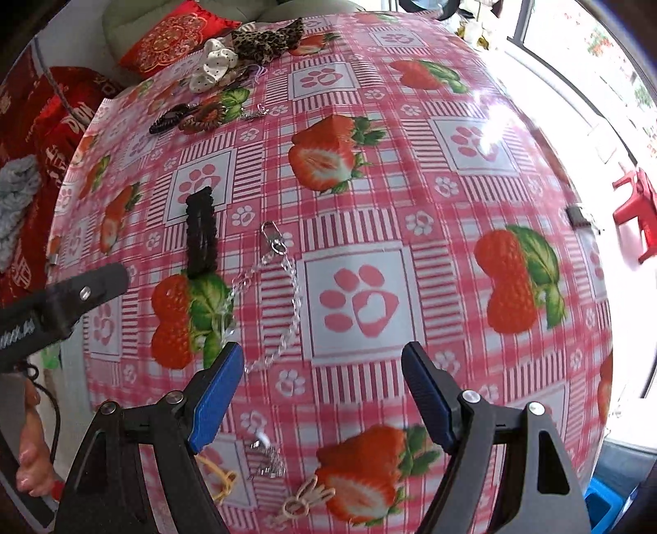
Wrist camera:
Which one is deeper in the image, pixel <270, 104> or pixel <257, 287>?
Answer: pixel <270, 104>
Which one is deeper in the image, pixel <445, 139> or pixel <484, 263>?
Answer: pixel <445, 139>
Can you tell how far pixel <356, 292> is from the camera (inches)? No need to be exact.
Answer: 6
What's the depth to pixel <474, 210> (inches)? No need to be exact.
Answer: 6
